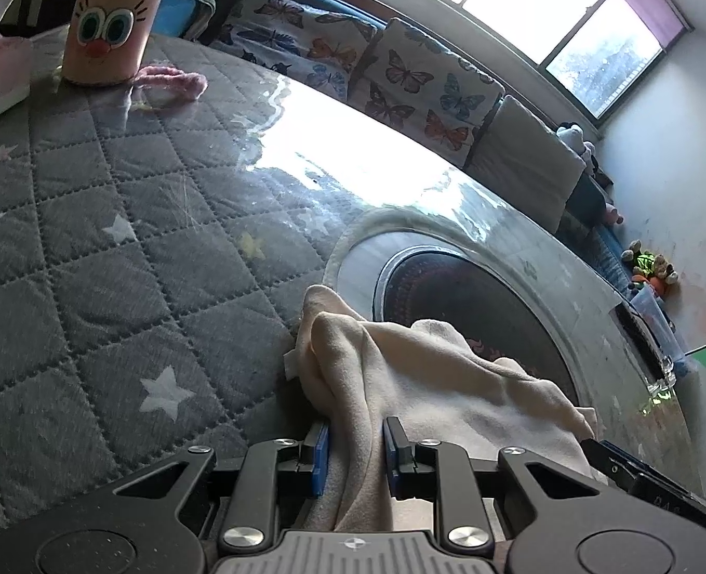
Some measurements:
the spot at (x=466, y=129) distance from lens = 163.4 cm.
line length the spot at (x=260, y=76) to the spot at (x=440, y=377) = 41.5 cm.
sensor-to-spot at (x=260, y=76) distance = 42.5 cm.
